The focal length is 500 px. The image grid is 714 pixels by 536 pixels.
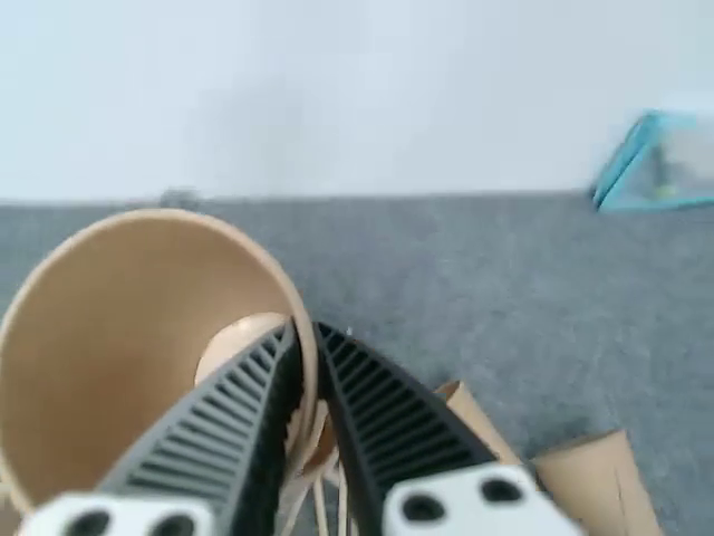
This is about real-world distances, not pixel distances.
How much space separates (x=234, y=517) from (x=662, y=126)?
575 millimetres

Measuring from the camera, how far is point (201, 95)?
0.39 m

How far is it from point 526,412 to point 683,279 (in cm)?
29.1

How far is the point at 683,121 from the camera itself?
1.679 ft

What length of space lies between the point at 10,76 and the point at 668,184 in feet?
2.16

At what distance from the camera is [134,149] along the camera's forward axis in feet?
1.39

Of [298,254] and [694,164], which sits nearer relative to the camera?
[298,254]

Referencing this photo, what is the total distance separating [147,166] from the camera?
0.44 metres

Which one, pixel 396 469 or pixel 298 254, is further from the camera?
pixel 298 254

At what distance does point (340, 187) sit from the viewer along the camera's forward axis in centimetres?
51.7

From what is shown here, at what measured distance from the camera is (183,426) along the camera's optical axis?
9.4 centimetres

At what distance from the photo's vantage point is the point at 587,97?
47.8cm

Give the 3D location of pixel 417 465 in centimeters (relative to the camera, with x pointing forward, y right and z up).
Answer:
(8.3, 1.0, -3.2)

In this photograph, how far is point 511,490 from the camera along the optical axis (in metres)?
0.08

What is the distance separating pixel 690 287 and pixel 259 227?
0.48 metres

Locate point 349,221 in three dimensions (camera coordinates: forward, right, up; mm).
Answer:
(521, -8, 50)

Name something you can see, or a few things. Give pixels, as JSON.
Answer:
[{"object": "tan paper cup", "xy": [124, 324]}]

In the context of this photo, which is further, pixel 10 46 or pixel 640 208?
pixel 640 208
